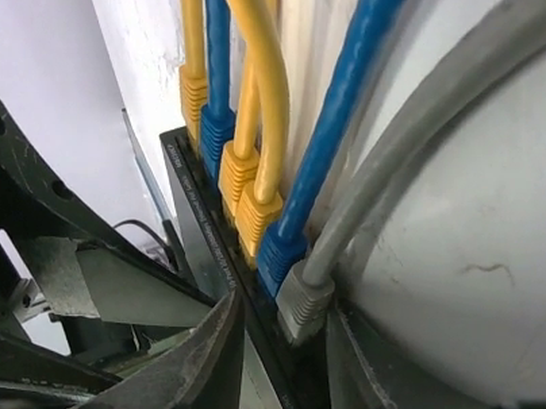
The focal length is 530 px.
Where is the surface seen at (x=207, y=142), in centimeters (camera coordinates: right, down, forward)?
(-2.0, -1.9, 16.6)

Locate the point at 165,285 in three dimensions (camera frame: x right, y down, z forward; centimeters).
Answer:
(-4.3, 3.3, 21.4)

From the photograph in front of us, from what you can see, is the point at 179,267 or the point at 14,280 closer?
the point at 14,280

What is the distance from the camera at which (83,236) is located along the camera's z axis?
0.203 m

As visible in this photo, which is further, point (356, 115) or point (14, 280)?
point (14, 280)

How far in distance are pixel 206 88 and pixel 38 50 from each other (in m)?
0.588

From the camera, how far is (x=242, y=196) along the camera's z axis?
0.481ft

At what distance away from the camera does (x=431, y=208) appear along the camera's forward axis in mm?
87

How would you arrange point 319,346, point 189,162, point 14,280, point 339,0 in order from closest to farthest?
point 339,0 → point 319,346 → point 189,162 → point 14,280

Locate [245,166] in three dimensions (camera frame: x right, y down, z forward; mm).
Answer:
(-7, -10, 143)

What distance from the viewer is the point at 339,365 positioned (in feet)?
0.348

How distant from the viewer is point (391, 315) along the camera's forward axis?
0.385 ft

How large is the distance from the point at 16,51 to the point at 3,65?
2.4cm

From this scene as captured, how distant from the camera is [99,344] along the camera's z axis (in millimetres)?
514

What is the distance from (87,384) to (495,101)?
151mm

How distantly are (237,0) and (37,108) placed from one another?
2.284ft

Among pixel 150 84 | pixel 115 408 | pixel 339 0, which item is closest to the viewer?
pixel 115 408

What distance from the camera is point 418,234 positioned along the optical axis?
0.094m

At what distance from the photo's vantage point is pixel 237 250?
16.9 centimetres

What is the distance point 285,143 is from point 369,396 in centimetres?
6.2

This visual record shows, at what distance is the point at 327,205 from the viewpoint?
5.08 inches

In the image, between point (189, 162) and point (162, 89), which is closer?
point (189, 162)
